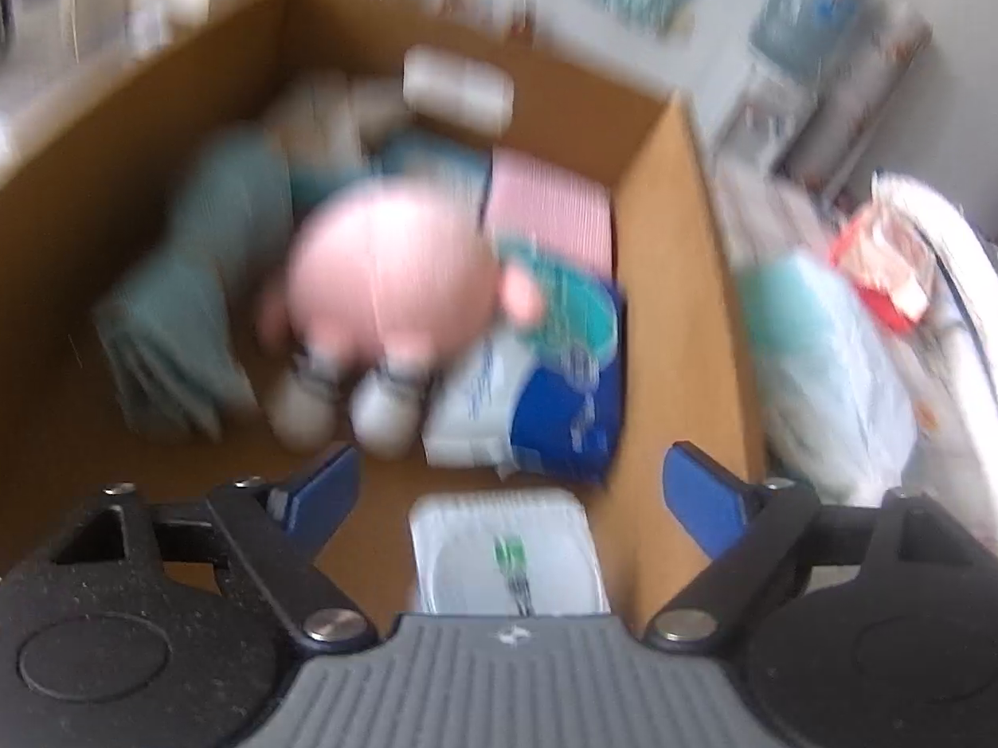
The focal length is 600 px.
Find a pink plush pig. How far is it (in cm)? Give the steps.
Position in the image: (393, 282)
Edge pixels: (271, 418), (474, 221)
Apparent size = sqrt((474 - 271)^2 + (418 - 221)^2) = 283 px
Physical size ≈ 12.9 cm
Distance = focal length * physical size / apparent size = 600 * 12.9 / 283 = 27.3 cm
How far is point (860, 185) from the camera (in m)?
2.043
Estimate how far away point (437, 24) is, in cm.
36.7
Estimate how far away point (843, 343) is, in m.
0.273
